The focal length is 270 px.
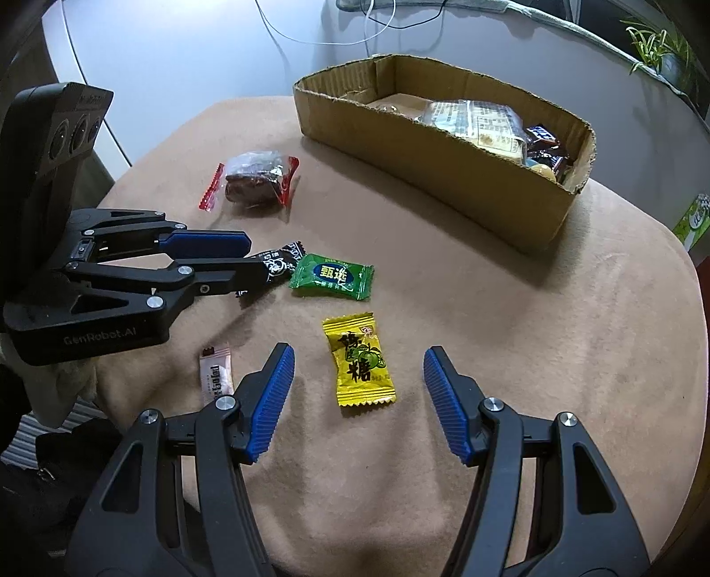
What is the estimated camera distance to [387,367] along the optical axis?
13.6cm

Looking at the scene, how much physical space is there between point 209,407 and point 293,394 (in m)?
0.065

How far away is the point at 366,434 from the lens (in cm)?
11.8

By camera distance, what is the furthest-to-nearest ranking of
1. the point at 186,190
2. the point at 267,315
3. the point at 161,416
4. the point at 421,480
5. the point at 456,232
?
the point at 186,190
the point at 456,232
the point at 267,315
the point at 421,480
the point at 161,416

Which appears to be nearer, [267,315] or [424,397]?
[424,397]

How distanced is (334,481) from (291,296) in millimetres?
107

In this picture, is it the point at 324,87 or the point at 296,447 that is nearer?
the point at 296,447

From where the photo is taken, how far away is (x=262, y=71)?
1.482ft

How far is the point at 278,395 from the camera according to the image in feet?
0.311

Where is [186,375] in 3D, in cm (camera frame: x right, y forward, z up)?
(-10.4, 13.7, -5.8)

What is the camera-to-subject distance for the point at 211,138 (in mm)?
298

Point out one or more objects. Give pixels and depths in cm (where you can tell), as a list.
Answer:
- cardboard box (425, 150): 16.1 cm
- red-edged clear pack (257, 177)
- yellow candy (362, 360): 12.9 cm
- green candy (333, 277): 16.0 cm
- black candy (279, 262): 16.3 cm
- pink wrapper (216, 370): 13.4 cm

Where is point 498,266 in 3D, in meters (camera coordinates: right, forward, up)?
(0.093, 0.163, 0.009)

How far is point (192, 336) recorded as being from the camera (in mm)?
151

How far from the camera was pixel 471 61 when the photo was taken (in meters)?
0.443

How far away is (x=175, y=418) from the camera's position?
67 mm

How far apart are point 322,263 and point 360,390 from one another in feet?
0.256

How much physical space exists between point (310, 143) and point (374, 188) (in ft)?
0.339
